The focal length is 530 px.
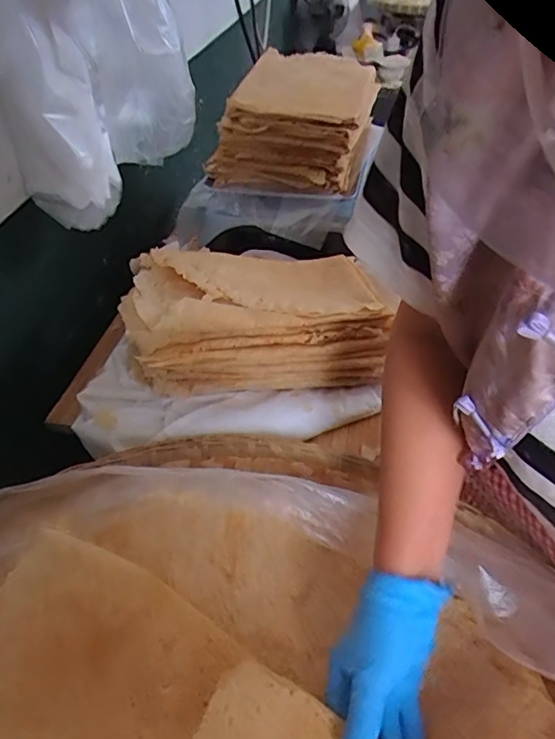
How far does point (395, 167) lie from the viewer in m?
0.331

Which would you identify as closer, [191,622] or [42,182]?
[191,622]

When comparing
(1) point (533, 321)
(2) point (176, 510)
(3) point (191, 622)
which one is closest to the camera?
(1) point (533, 321)

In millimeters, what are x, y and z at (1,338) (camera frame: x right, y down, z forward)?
(-342, -39, 651)

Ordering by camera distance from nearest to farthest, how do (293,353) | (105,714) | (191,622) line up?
(105,714) → (191,622) → (293,353)

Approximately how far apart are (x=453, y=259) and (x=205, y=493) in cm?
33.1

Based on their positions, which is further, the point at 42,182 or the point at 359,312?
the point at 42,182

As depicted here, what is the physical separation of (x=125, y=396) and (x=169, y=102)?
1.147 feet

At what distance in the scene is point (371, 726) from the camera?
353 millimetres

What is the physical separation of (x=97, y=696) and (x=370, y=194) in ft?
1.432

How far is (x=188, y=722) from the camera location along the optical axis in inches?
15.98

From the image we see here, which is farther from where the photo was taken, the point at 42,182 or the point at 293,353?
the point at 42,182

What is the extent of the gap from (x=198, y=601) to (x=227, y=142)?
2.004 ft

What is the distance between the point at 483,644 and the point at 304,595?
15.3cm

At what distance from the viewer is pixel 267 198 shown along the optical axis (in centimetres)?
77.7

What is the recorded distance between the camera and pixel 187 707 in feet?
1.350

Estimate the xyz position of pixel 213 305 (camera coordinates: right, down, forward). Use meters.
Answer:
(-0.074, -0.074, 0.609)

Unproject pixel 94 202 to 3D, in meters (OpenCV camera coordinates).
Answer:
(-0.218, -0.199, 0.626)

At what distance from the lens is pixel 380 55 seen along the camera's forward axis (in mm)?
2144

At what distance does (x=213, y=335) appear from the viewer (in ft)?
1.870

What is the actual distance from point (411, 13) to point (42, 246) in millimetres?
2315

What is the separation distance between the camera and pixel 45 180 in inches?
26.80

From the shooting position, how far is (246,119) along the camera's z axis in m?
0.733
